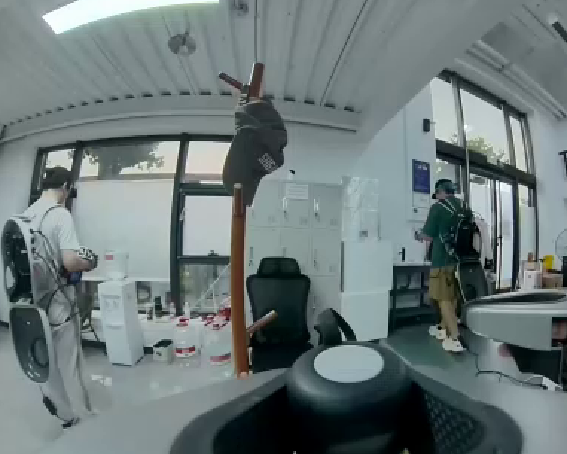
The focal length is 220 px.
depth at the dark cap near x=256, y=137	0.51m
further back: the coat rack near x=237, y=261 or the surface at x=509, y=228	the surface at x=509, y=228
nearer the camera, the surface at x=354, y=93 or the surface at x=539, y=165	the surface at x=354, y=93
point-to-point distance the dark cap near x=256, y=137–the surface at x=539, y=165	6.81m
